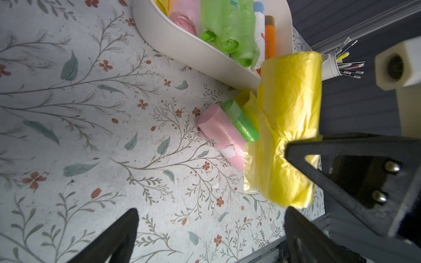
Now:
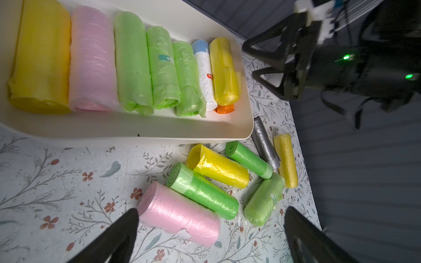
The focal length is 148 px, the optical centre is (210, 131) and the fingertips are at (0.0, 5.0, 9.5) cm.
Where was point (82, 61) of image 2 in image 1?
out of view
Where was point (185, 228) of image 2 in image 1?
[234, 145]
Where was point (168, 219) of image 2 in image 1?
[224, 133]
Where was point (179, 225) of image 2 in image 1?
[230, 141]
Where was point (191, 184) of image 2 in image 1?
[239, 117]
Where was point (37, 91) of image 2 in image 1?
out of view
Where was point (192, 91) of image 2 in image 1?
[250, 41]
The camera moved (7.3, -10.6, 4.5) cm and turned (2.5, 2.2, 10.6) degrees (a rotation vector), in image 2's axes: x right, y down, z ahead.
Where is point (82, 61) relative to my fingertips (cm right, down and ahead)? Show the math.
Same point in image 1: out of view, so can't triangulate
Depth by eye: about 18.3 cm
Right of the camera: about -15.9 cm
Down from the camera: about -8.1 cm
From the fingertips = (right, down, depth) - fingertips = (-15.9, -8.1, 18.3) - (0.0, 5.0, 9.5) = (-15.9, -13.1, 8.8) cm
Is that point where the fingertips would close? no
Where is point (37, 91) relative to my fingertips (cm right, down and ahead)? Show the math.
Same point in image 1: out of view, so can't triangulate
Depth by eye: about 15.5 cm
Right of the camera: about -18.2 cm
Down from the camera: about -3.9 cm
From the fingertips = (right, down, depth) - fingertips = (-18.2, -3.9, 15.5) - (0.0, 5.0, 9.5) = (-18.2, -8.9, 6.0) cm
Is that point where the fingertips would close? no
